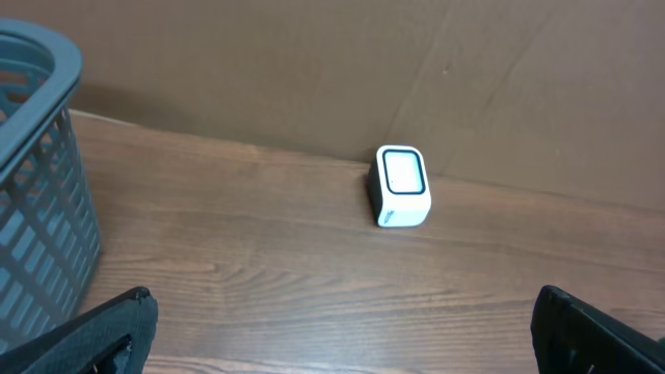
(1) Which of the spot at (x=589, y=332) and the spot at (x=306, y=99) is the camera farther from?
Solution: the spot at (x=306, y=99)
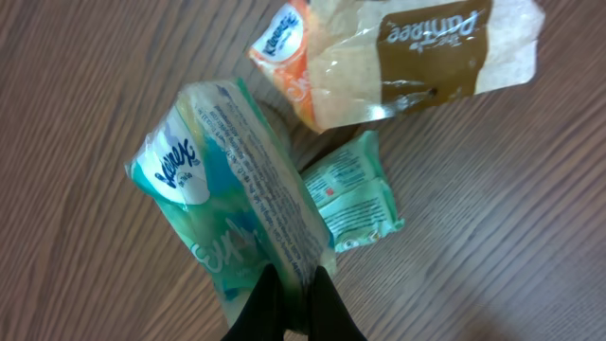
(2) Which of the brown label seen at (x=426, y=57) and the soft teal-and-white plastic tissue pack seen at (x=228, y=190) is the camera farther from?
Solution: the brown label
